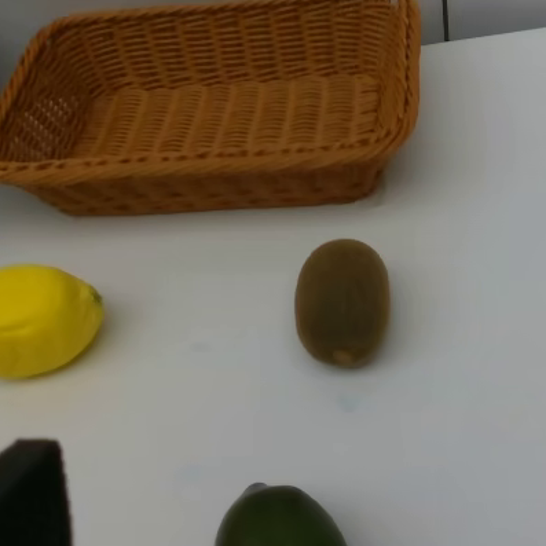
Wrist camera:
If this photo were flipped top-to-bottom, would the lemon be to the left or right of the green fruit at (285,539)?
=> left
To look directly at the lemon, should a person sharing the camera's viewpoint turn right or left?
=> left
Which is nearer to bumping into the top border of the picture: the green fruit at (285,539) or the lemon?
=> the lemon
